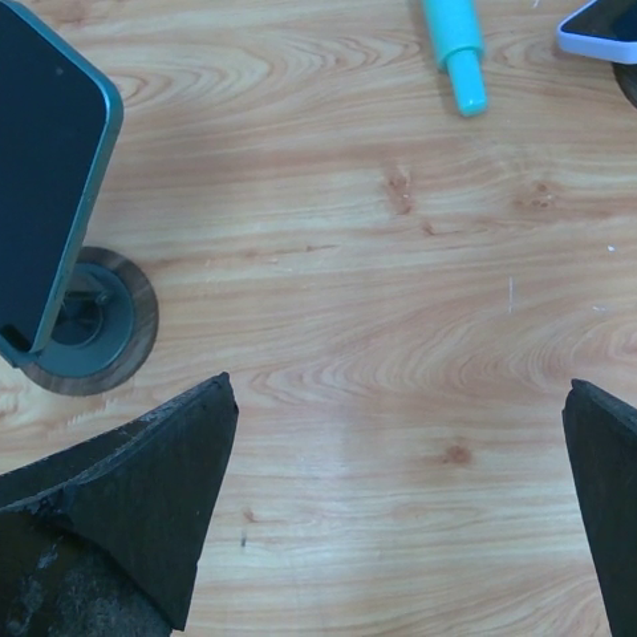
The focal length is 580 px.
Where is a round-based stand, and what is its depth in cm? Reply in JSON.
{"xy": [102, 337], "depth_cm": 34.7}
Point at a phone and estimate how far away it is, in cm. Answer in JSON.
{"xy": [623, 32], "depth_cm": 31.0}
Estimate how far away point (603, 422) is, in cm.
12.2
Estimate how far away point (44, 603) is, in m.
0.069
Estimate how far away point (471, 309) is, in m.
0.359
